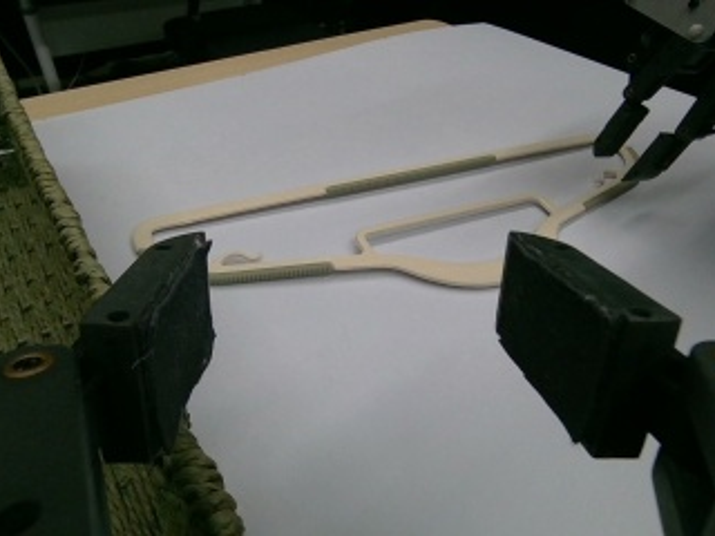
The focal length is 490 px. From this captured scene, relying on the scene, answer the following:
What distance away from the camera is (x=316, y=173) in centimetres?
38.4

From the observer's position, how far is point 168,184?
0.354 meters

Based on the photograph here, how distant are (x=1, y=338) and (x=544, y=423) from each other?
0.274 meters

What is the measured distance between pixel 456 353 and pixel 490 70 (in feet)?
1.421

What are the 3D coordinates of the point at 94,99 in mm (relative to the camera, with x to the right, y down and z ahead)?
(-270, -174, 480)

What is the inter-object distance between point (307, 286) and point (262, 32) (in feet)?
3.720

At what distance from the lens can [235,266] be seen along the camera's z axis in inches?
11.33

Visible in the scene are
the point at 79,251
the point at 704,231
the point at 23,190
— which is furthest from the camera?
the point at 704,231

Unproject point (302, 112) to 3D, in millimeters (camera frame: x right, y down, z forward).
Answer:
(-52, -147, 457)

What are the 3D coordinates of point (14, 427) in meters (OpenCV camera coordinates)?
(-0.041, 0.019, 0.056)

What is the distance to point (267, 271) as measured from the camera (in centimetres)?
29.0

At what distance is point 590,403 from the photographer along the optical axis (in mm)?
79

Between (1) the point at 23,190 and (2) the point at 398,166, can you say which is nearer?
(1) the point at 23,190

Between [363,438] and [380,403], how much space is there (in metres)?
0.021

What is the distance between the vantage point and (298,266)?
0.966ft

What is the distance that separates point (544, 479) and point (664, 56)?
27.7cm

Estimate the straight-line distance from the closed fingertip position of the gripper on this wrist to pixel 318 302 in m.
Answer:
0.176

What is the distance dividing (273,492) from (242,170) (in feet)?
0.824

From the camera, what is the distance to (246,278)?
0.941 feet

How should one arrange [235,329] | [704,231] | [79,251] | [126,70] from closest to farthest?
[79,251]
[235,329]
[704,231]
[126,70]

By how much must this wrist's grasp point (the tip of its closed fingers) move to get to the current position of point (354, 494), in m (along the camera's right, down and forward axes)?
(0.001, 0.100, 0.096)

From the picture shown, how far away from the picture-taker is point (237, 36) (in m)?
1.184

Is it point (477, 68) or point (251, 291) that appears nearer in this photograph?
point (251, 291)

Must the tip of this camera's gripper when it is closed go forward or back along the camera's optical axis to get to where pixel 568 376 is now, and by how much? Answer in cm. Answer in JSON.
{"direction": "back", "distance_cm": 2.3}

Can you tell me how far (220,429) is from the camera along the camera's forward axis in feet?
0.714

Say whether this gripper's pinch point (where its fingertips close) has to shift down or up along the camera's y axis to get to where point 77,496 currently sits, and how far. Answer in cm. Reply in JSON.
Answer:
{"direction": "down", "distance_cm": 2.8}

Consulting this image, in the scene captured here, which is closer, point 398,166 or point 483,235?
point 483,235
